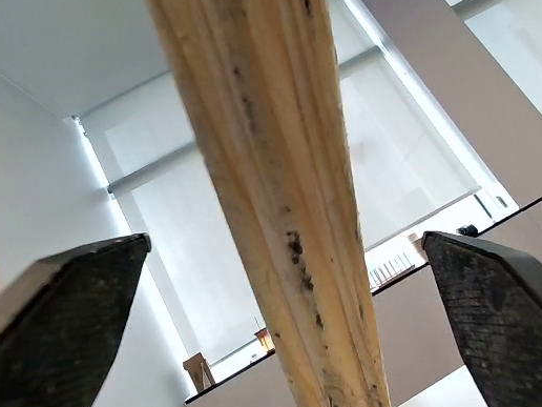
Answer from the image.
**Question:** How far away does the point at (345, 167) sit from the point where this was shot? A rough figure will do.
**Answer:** 8 cm

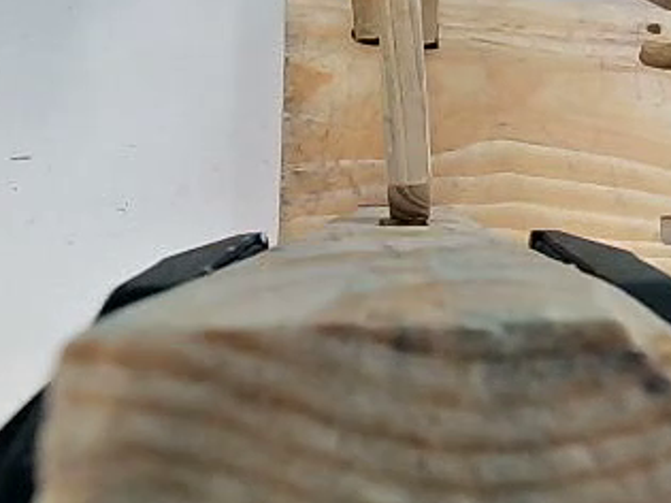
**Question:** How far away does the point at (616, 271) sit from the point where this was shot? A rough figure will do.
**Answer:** 8 cm

